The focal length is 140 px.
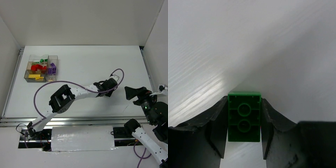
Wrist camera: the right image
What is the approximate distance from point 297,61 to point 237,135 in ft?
0.32

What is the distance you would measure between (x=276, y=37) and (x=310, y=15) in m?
0.04

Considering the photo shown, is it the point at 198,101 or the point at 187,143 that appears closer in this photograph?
the point at 187,143

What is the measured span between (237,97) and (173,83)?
0.07 m

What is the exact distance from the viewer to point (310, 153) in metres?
0.03

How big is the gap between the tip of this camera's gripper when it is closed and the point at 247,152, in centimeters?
6.2

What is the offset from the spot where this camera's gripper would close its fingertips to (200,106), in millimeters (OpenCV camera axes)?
(-49, 7, 0)

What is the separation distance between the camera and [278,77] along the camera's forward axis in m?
0.15

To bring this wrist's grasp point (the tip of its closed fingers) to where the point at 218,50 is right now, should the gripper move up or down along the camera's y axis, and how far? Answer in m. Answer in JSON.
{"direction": "up", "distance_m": 0.053}

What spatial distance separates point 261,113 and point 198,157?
0.07 metres

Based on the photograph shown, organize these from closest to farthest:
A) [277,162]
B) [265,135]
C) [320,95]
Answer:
[277,162]
[265,135]
[320,95]

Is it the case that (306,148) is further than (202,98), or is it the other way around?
(202,98)

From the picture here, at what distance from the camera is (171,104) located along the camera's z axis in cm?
14.8

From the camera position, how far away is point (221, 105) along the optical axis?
11.5 cm

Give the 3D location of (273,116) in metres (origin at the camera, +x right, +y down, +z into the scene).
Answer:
(0.014, 0.022, 0.091)

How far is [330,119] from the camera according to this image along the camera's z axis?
6.20 inches

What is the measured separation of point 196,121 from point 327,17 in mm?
159

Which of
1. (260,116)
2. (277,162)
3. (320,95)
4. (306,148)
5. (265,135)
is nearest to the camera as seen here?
(306,148)

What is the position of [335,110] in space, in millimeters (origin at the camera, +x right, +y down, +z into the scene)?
(95, 30, 156)

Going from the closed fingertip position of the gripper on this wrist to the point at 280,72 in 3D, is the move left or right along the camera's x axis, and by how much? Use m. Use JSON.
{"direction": "right", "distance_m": 0.039}

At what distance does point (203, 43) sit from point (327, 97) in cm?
14.8

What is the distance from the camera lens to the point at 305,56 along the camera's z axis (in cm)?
14.8

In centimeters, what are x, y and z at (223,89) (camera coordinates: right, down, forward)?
(-3.1, 0.6, 14.9)

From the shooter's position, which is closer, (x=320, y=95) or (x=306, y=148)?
(x=306, y=148)

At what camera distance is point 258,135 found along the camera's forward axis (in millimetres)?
131

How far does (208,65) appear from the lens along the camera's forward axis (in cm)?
14.5

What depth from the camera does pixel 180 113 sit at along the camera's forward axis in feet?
0.49
